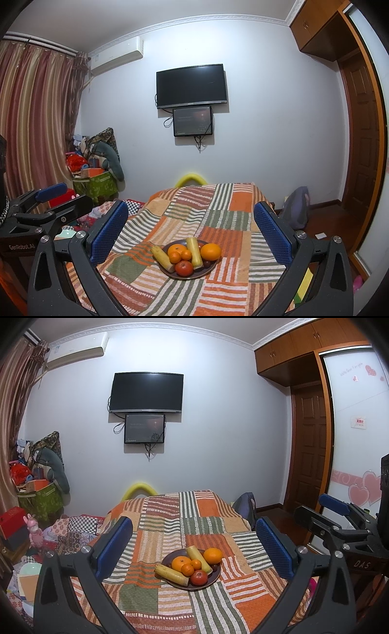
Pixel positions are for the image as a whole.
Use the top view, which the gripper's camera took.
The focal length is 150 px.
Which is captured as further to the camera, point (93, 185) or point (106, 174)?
point (106, 174)

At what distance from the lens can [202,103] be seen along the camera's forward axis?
4.622 feet

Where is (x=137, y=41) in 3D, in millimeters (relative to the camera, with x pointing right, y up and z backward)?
(-644, 1465, -1326)

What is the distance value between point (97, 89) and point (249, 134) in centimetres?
209.4

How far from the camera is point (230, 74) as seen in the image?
1.368m

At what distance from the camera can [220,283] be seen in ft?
0.986

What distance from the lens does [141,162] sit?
1.719 m

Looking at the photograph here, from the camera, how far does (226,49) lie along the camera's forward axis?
131.1 cm

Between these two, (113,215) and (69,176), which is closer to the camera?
(113,215)

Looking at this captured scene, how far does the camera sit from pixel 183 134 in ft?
4.890

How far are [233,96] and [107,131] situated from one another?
1.519 meters

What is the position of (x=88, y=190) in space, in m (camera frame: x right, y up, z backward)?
(-1.147, -0.328, -1.387)

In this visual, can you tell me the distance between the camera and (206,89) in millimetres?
1379

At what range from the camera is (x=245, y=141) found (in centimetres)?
146.8

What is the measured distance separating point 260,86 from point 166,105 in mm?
1021

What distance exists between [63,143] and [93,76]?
42.88 inches

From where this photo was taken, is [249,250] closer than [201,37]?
Yes
